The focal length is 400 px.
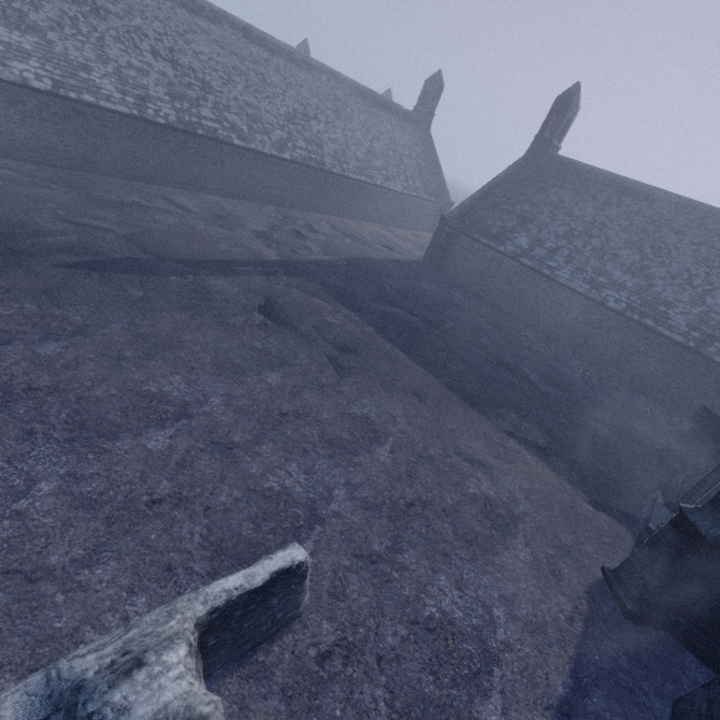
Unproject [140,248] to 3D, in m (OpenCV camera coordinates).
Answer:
(-7.54, -3.84, 13.29)

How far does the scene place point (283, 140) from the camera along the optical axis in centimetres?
2451

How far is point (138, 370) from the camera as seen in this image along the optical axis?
27.7 ft

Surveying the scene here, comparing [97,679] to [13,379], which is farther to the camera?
[13,379]

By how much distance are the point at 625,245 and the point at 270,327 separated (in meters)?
20.8

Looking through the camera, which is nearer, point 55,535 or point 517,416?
point 55,535

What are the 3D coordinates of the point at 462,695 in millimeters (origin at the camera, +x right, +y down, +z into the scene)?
(1391, 4585, 5641)

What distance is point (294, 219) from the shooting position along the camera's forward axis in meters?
24.4

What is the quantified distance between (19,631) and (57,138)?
20030mm

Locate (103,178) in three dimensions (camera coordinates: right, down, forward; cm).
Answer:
(-1200, -853, 1794)

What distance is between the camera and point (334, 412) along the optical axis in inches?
385

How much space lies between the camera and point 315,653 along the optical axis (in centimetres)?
537

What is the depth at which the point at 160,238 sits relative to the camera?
1458cm

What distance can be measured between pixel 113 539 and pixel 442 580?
17.2 feet

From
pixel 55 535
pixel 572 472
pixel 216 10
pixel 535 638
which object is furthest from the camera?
pixel 216 10

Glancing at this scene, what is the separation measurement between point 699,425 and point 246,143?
24.5 m

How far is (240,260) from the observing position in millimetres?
15667

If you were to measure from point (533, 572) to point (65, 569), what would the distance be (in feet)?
25.6

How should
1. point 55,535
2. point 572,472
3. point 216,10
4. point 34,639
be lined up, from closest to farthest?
point 34,639
point 55,535
point 572,472
point 216,10

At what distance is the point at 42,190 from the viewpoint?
1435 cm

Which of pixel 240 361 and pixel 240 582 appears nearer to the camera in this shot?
pixel 240 582

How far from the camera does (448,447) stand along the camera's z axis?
10.3m

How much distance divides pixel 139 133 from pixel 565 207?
24.0m
